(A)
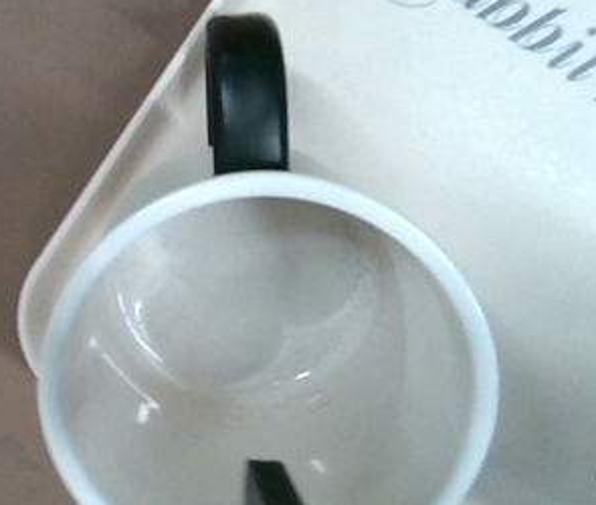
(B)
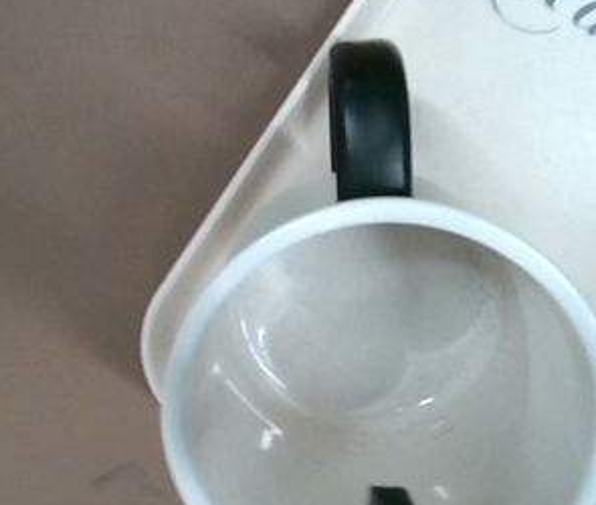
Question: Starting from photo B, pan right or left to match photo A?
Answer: right

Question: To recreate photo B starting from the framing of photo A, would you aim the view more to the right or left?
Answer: left

